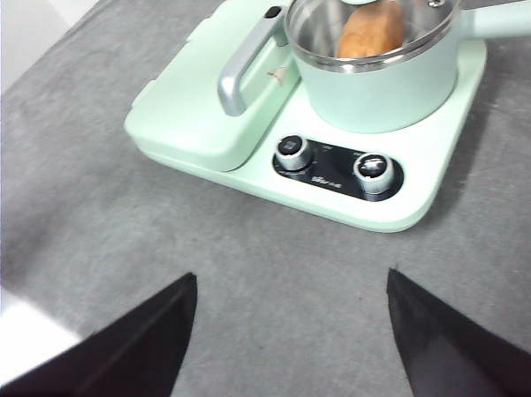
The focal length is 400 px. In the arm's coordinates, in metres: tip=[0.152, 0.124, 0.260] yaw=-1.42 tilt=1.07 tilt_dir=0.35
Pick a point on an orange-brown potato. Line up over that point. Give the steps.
Orange-brown potato: pixel (371, 28)
Spot straight below the gripper: below the picture
Error right in the picture ≈ 0.041 m
Error up in the picture ≈ 0.275 m
Picture right, in the arm's axes = (cos(yaw), sin(yaw)) = (cos(-1.42), sin(-1.42)) = (0.150, -0.989)
Picture up, in the arm's axes = (-sin(yaw), cos(yaw)) = (0.989, 0.150)
Move = error right · picture right + error up · picture up = 0.041 · (0.150, -0.989) + 0.275 · (0.989, 0.150) = (0.278, 0.001) m
New position = tip + move = (0.152, 0.124) + (0.278, 0.001) = (0.430, 0.125) m
Distance to move = √(0.278² + 0.001²) = 0.278 m
Lined up already (within 0.02 m)? 0.278 ≥ 0.02, so no
